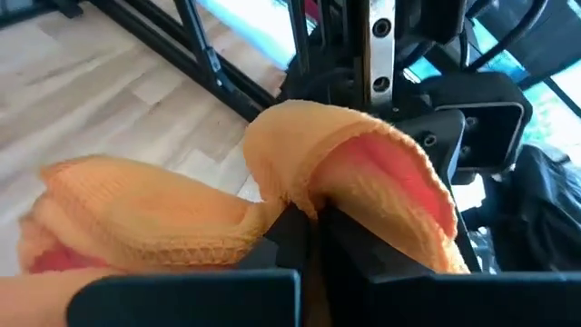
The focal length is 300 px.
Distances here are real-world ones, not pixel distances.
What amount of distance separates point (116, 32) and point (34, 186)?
275mm

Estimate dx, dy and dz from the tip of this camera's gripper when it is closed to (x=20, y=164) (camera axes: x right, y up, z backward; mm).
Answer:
(-294, 18, -195)

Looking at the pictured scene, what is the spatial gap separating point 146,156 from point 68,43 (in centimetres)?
19.6

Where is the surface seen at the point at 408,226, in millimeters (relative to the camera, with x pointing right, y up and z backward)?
(33, -18, -85)

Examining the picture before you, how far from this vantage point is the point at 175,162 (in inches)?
15.83

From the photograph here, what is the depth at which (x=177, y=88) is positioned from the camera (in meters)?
0.466

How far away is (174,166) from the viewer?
1.306 ft

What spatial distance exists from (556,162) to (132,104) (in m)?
1.414

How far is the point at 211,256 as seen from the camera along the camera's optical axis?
9.1 centimetres

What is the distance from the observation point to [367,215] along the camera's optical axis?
0.090 meters

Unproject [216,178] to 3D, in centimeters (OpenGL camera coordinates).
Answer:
(-10.9, -2.0, -42.3)

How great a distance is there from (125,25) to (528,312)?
57.2 centimetres

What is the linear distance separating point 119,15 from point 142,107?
17.2 centimetres

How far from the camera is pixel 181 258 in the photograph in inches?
3.59

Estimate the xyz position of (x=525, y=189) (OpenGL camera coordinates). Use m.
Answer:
(0.772, -0.082, -0.969)

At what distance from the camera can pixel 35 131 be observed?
0.328 metres

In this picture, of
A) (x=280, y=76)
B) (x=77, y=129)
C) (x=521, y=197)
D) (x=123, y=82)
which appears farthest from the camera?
(x=521, y=197)

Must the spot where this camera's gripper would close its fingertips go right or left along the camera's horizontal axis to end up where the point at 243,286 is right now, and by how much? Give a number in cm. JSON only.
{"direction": "left", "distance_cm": 1.6}

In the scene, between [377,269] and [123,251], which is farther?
[123,251]

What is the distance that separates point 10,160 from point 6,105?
0.228 feet

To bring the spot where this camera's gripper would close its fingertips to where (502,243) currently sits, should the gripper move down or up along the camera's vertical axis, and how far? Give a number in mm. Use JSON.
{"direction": "down", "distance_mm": 225}

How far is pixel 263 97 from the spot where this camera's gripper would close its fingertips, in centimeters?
45.4

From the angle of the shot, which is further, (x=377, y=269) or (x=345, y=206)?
(x=345, y=206)

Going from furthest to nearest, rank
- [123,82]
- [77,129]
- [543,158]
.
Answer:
[543,158] > [123,82] > [77,129]

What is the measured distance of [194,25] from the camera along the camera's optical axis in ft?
1.446

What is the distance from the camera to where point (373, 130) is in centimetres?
9.2
